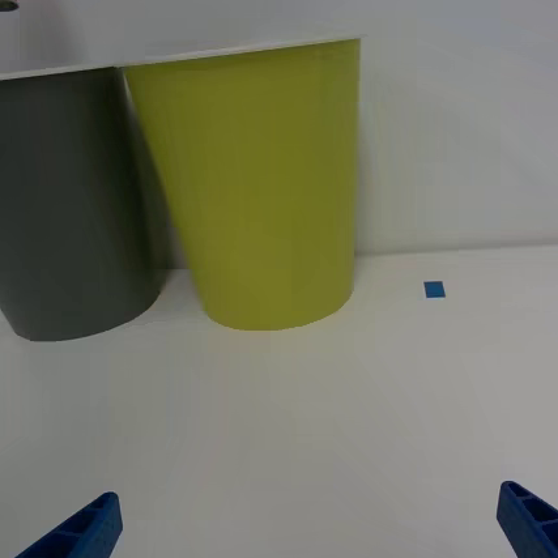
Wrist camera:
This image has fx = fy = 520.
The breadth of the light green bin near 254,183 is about 0.169m.
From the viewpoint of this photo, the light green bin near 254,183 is 0.408m away.
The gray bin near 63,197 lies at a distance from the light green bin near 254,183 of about 0.182m.
